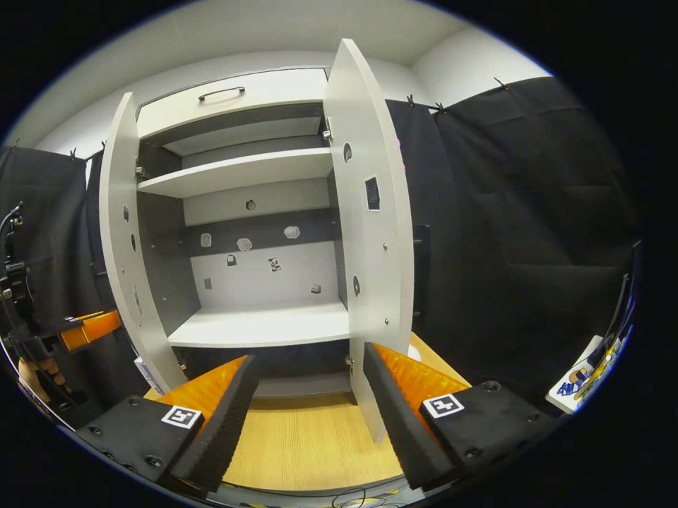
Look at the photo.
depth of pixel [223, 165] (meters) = 0.434
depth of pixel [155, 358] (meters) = 0.327
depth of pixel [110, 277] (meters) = 0.260
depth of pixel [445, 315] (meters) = 1.201
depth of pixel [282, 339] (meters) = 0.539
